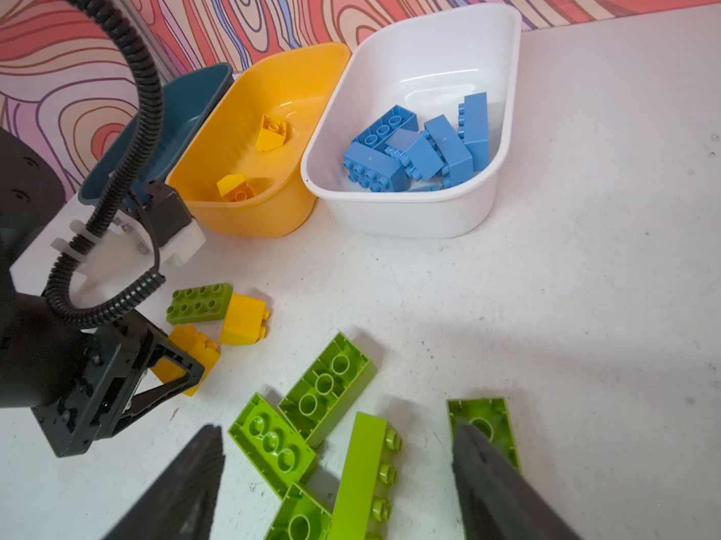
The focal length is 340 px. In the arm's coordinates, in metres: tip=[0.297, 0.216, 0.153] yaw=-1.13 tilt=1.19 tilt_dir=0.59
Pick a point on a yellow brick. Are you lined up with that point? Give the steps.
Yellow brick: pixel (244, 326)
Going straight down, the gripper lands at: (414, 500)
Gap right in the image: about -0.117 m
Gap up in the image: about 0.114 m
Image right, in the arm's axes = (cos(yaw), sin(yaw)) = (cos(-1.13), sin(-1.13)) = (0.427, -0.904)
Image up, in the arm's axes = (-sin(yaw), cos(yaw)) = (0.904, 0.427)
Move = gap right * image right + gap up * image up = -0.117 * (0.427, -0.904) + 0.114 * (0.904, 0.427) = (0.053, 0.154) m
Goal = tip + move = (0.297, 0.216) + (0.053, 0.154) = (0.350, 0.370) m
Distance to move = sqrt(0.053^2 + 0.154^2) = 0.163 m
Lined up (within 0.02 m)? 0.163 >= 0.02, so no
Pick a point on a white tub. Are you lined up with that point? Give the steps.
White tub: pixel (439, 58)
Going straight down, the gripper lands at: (414, 500)
Gap right in the image: about 0.098 m
Gap up in the image: about 0.381 m
Image right, in the arm's axes = (cos(yaw), sin(yaw)) = (cos(-1.13), sin(-1.13)) = (0.427, -0.904)
Image up, in the arm's axes = (-sin(yaw), cos(yaw)) = (0.904, 0.427)
Move = gap right * image right + gap up * image up = 0.098 * (0.427, -0.904) + 0.381 * (0.904, 0.427) = (0.386, 0.074) m
Goal = tip + move = (0.297, 0.216) + (0.386, 0.074) = (0.683, 0.290) m
Distance to move = sqrt(0.386^2 + 0.074^2) = 0.393 m
Lined up (within 0.02 m)? 0.393 >= 0.02, so no
